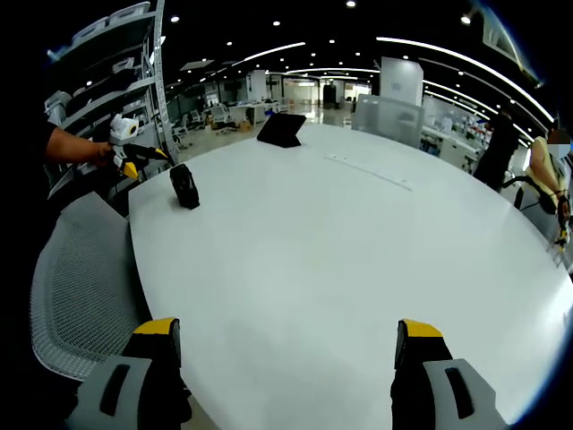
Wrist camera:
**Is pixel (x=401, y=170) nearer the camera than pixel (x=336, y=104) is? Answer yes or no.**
Yes

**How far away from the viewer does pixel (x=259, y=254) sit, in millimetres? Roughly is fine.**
That's 274 mm.

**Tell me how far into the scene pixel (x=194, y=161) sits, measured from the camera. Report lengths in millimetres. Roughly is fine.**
Estimated at 617 mm.

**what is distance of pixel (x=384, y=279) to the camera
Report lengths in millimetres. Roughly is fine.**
I'd say 231 mm.

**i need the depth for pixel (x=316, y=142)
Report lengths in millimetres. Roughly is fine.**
Its depth is about 693 mm.

